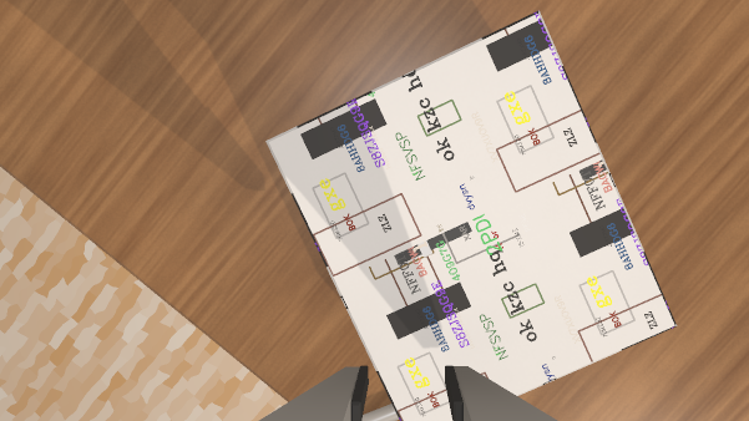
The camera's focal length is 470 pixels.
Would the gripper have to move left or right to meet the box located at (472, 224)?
right
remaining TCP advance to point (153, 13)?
1.9 in
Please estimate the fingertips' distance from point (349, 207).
1.9 in
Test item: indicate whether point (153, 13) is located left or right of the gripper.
left
